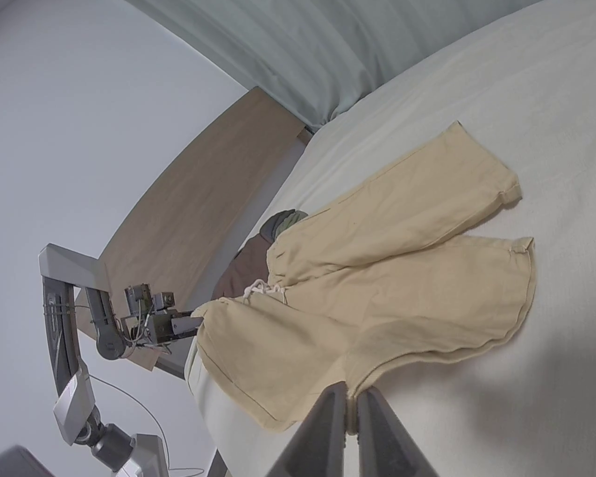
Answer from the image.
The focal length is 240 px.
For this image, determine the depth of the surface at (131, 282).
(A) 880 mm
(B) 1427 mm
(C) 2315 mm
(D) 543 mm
(A) 880 mm
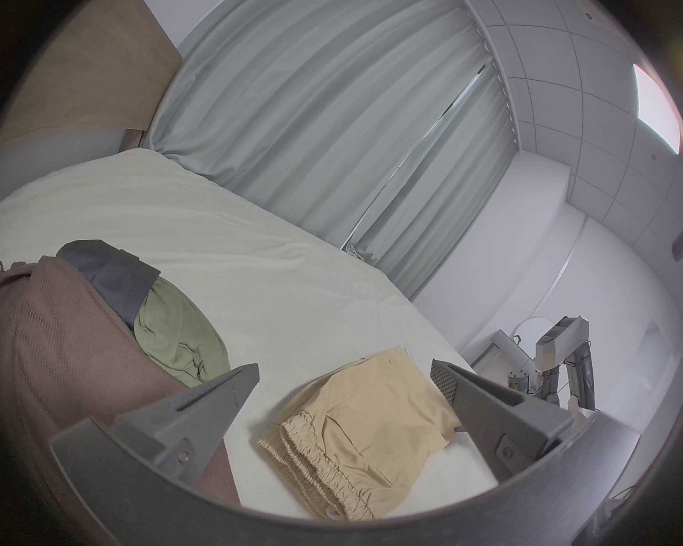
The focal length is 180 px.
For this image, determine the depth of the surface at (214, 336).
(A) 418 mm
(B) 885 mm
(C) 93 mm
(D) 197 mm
(D) 197 mm
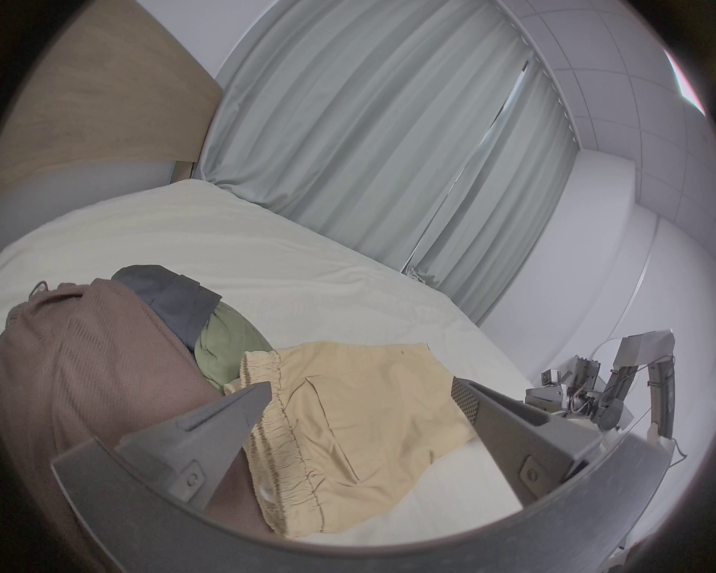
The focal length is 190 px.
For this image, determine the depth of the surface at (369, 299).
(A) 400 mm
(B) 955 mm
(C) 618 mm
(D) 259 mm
(C) 618 mm
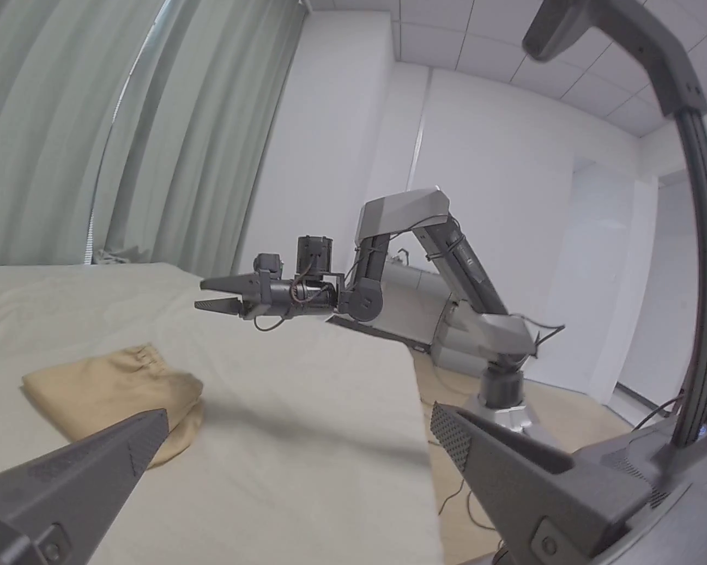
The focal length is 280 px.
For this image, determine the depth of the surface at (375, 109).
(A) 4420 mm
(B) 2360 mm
(B) 2360 mm
